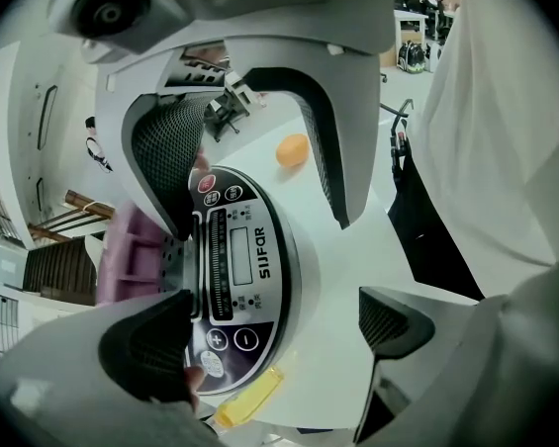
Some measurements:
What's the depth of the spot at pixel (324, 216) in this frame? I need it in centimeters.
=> Around 29.6 cm
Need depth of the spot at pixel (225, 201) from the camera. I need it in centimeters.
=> Around 11.7 cm
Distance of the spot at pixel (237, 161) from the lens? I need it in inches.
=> Around 18.1 in
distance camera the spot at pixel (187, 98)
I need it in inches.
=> Around 2.9 in
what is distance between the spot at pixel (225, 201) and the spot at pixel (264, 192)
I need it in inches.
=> Around 1.3 in
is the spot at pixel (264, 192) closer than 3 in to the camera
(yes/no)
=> No
